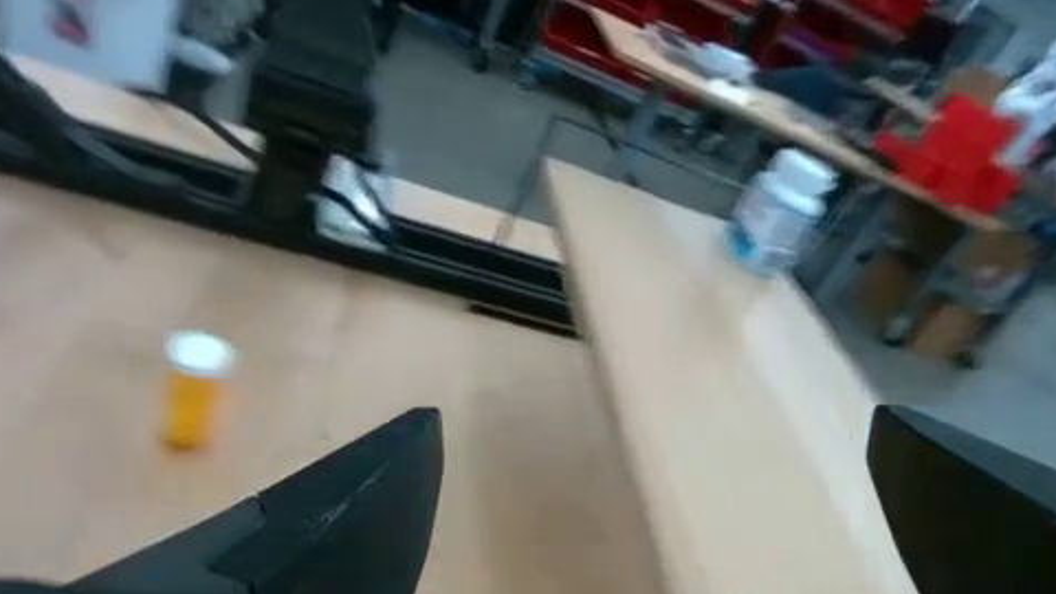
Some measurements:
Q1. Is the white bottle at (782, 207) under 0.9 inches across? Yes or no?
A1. no

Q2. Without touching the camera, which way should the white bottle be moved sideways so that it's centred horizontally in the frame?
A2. left

